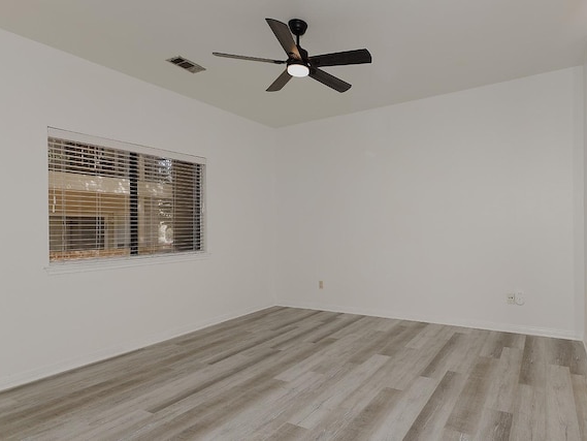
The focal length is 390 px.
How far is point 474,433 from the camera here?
2.16m

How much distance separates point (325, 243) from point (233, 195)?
4.62 ft

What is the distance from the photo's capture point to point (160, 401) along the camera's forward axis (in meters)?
2.66

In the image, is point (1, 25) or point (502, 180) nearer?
point (1, 25)

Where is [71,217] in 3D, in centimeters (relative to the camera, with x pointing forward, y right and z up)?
(350, -195, 3)

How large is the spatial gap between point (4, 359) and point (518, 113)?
512cm

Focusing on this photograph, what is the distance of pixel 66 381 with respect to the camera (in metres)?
3.06

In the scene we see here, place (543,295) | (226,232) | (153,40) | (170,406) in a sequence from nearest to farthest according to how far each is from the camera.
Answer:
(170,406) → (153,40) → (543,295) → (226,232)

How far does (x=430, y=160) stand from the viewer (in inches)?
181

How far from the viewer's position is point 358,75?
3.89 meters

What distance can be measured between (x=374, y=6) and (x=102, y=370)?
351 cm

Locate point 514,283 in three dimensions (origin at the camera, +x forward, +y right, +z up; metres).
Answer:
(4.07, 2.33, -0.66)

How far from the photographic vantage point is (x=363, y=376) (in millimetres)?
3007

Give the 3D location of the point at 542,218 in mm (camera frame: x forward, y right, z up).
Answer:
(3935, 2541, 21)

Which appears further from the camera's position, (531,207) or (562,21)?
(531,207)

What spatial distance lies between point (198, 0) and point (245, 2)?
31cm

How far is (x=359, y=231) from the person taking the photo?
5.12 metres

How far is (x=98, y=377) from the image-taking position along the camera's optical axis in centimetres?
312

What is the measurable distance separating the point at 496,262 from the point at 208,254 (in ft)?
10.7

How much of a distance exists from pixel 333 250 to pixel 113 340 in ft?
9.37

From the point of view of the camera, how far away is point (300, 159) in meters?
5.65

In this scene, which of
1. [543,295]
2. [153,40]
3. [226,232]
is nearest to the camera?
[153,40]
